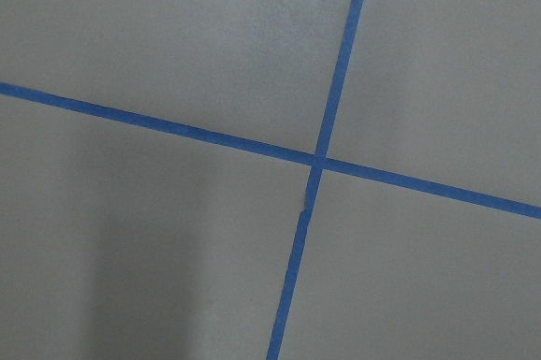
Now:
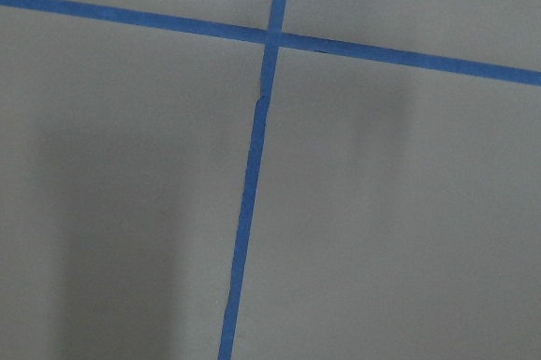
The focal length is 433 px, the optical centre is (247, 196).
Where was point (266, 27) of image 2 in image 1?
[313, 152]
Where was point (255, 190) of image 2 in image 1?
[293, 289]
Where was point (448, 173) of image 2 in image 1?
[461, 287]
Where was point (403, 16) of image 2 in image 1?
[429, 152]
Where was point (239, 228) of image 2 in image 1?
[276, 321]
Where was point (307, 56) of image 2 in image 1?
[346, 179]
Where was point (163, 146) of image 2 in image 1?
[216, 244]
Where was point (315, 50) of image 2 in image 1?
[353, 174]
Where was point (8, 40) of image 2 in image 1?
[94, 145]
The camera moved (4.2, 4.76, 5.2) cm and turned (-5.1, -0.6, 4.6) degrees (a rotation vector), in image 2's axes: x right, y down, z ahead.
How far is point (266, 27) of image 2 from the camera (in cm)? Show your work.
Same point in image 1: (313, 152)
Lens distortion: small
Without the rotation = (313, 152) rotated by (5.1, 0.6, -4.6) degrees = (313, 107)
Shift in y = 107 − 27 = 80 px
Pixels from centre = 107 − 196 = -89 px
Depth = (focal length × move down − pixels from centre × move ahead) ÷ shift = (433 × 4.76 − (-89) × 5.2) ÷ 80 = (2061.08 − (-462.8)) ÷ 80 = 2523.88 ÷ 80 = 31.5 cm
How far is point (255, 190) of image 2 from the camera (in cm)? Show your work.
Same point in image 1: (293, 289)
Lens distortion: small
Without the rotation = (293, 289) rotated by (5.1, 0.6, -4.6) degrees = (303, 245)
Shift in y = 245 − 190 = 55 px
Pixels from centre = 245 − 196 = 49 px
Depth = (focal length × move down − pixels from centre × move ahead) ÷ shift = (433 × 4.76 − 49 × 5.2) ÷ 55 = (2061.08 − 254.8) ÷ 55 = 1806.28 ÷ 55 = 32.8 cm
